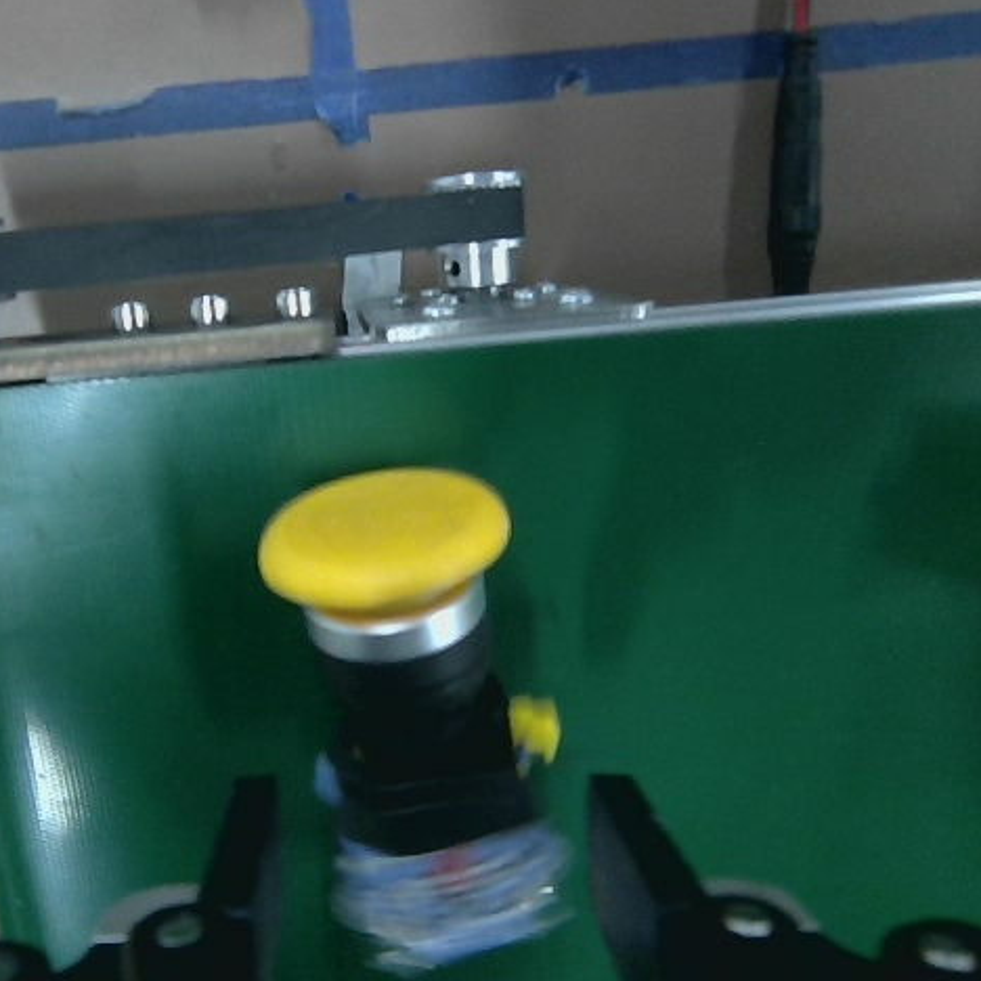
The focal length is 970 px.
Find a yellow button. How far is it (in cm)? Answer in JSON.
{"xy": [369, 546], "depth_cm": 15.8}
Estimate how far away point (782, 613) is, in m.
0.181
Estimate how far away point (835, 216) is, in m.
0.234
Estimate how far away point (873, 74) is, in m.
0.226
